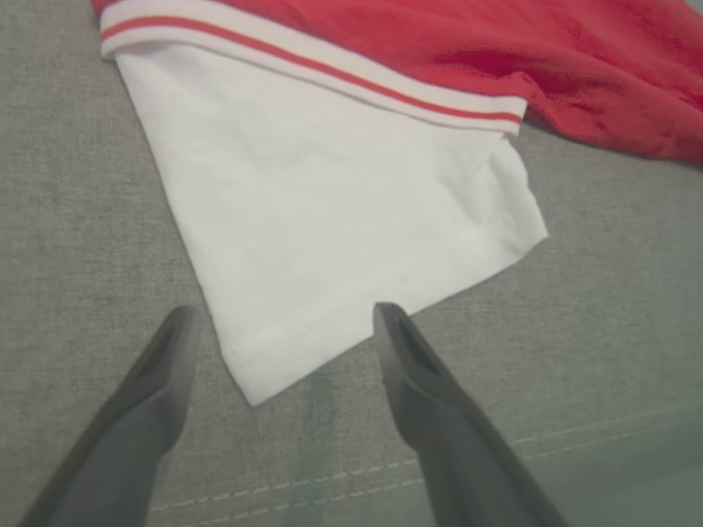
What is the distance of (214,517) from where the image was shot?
11.1cm

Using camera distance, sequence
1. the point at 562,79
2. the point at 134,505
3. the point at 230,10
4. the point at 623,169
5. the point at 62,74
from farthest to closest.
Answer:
the point at 623,169, the point at 562,79, the point at 230,10, the point at 62,74, the point at 134,505

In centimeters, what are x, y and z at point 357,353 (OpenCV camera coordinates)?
(0.2, 2.9, 14.1)

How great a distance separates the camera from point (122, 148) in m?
0.128

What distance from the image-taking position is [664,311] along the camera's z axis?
21.0cm

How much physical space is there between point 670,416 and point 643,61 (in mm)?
190

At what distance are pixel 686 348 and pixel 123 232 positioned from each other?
23.8 cm

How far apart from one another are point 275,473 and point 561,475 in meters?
0.107

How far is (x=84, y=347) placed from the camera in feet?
0.350

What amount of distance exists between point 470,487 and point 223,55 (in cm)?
14.7

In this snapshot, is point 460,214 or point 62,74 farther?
point 460,214

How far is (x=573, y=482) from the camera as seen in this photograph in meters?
0.165

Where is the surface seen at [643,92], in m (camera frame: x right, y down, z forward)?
(0.134, -0.079, 0.220)

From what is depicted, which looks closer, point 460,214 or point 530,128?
point 460,214

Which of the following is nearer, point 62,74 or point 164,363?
point 164,363

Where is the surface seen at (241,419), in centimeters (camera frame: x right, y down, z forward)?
(-3.1, 4.5, 12.0)

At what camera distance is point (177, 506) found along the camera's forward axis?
107mm

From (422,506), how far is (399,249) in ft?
0.274

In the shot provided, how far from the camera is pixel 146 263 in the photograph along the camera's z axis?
0.120 metres

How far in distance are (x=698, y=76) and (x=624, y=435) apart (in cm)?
21.9

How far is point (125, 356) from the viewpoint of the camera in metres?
0.111

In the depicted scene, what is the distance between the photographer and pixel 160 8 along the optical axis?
0.453ft

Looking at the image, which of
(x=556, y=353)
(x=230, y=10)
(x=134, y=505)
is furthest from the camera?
(x=556, y=353)
